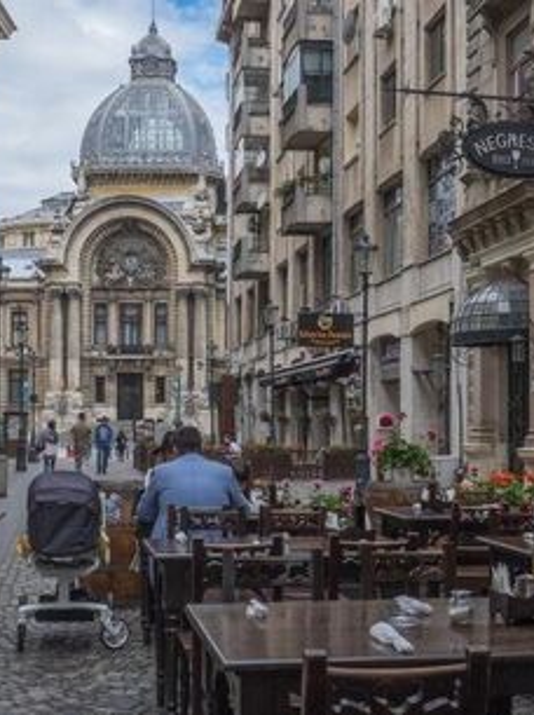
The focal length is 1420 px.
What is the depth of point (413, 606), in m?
5.75
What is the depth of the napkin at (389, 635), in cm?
503.1
